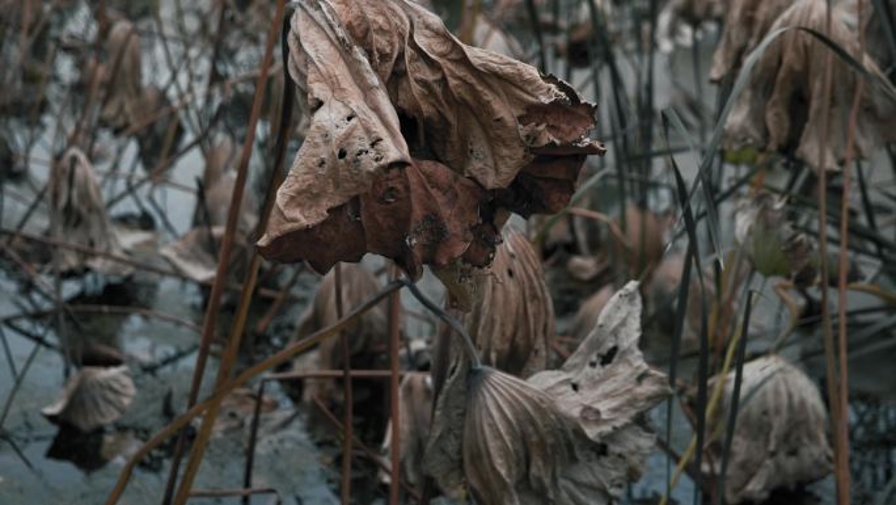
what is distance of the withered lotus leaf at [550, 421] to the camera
roughly 2.13 m
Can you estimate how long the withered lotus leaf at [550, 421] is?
roughly 0.27 m
